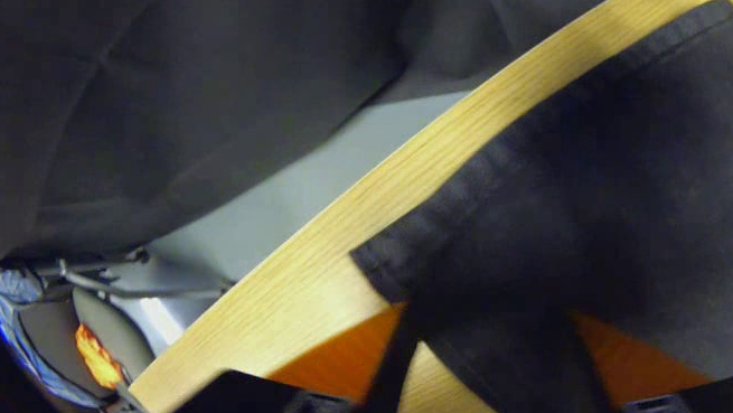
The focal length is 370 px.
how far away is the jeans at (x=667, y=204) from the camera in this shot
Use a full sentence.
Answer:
The camera is separated from the jeans at (x=667, y=204) by 10.1 centimetres.
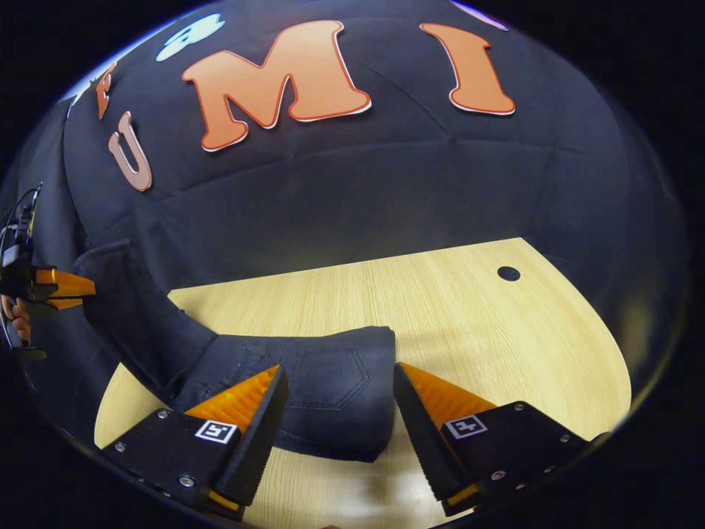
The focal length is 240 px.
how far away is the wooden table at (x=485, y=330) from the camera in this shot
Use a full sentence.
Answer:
The camera is separated from the wooden table at (x=485, y=330) by 30.5 centimetres.
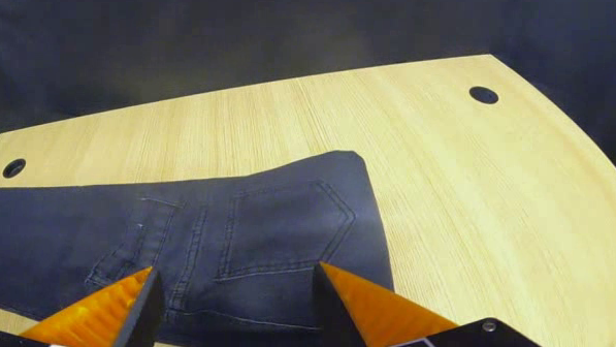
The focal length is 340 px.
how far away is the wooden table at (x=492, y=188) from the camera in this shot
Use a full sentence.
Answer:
The camera is separated from the wooden table at (x=492, y=188) by 34.2 centimetres.
